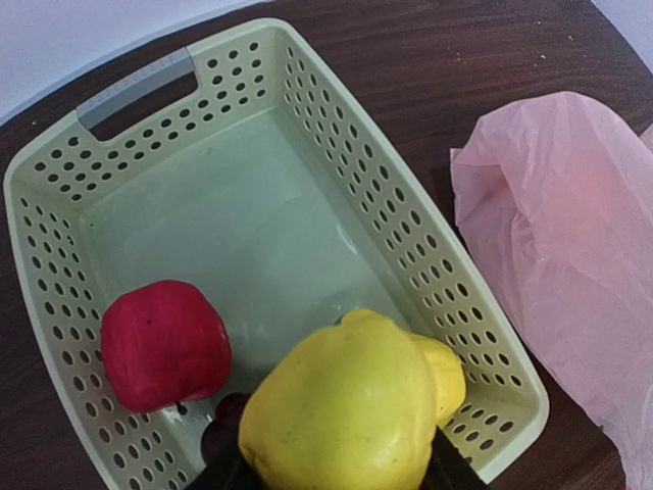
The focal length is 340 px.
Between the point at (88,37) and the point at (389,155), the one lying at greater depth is the point at (88,37).
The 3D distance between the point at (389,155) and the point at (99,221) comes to 21.8 cm.
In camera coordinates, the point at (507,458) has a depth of 13.5 cm.
